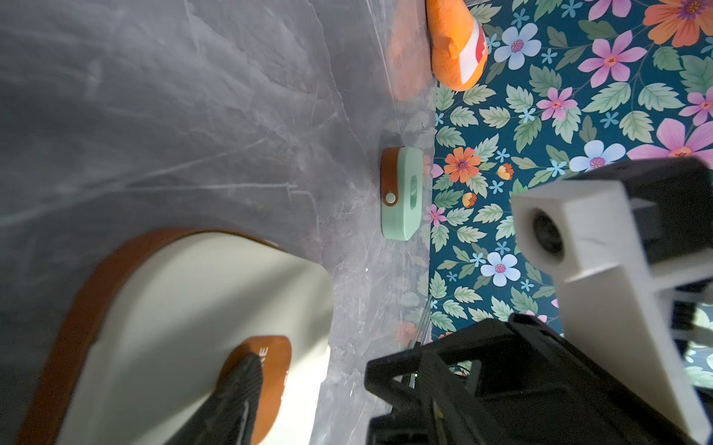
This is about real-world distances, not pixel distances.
Query: Quick check: how far is point (415, 394) from point (432, 124)? Roughly is fine.
Result: 485 millimeters
Query: Give me the depth of point (432, 124). Roughly is fine.
Result: 504 millimeters
Query: how far apart point (164, 194) and point (412, 143)
Roughly is fine.
Result: 337 millimeters
Query: Range to point (164, 194)? Roughly is fine.
Result: 83 millimeters
Query: Please report the distance between the lens and point (415, 394). Roughly is fine.
Result: 127 millimeters
Query: How far does point (252, 316) sit from point (154, 66)? Roughly is fine.
Result: 82 millimeters
Query: Tell me how much more distant point (357, 274) is than point (154, 66). Roughly is fine.
Result: 148 millimeters
